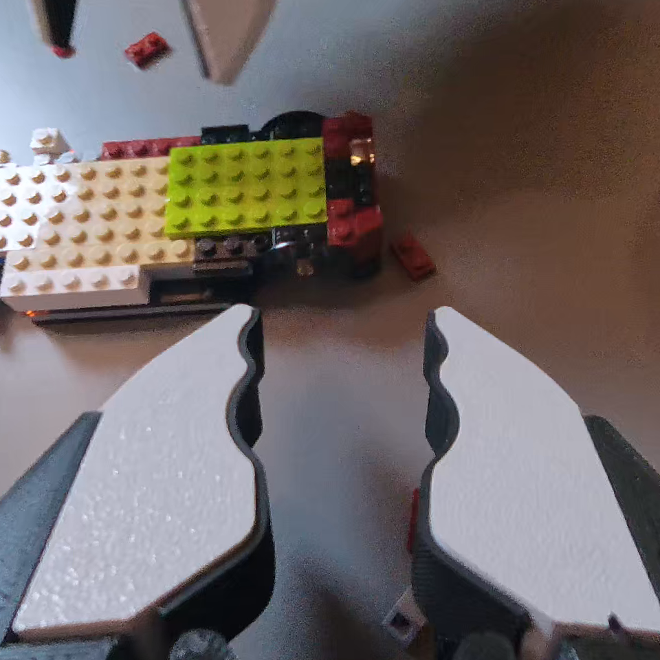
Seen from the camera, the spot at (161,462) lies at a depth of 83 mm.
Seen from the camera, the spot at (34,595) lies at a depth of 64 mm.
Seen from the camera, the spot at (183,238) lies at a depth of 168 mm.
Seen from the camera, the spot at (388,56) lies at a depth of 224 mm.
Seen from the camera, the spot at (88,216) lies at a depth of 175 mm.
Seen from the camera, the spot at (524,113) lies at a depth of 208 mm.
The distance from the camera to the spot at (76,312) is 175 mm.
From the spot at (34,595) to the spot at (76,312) it is 124 mm.
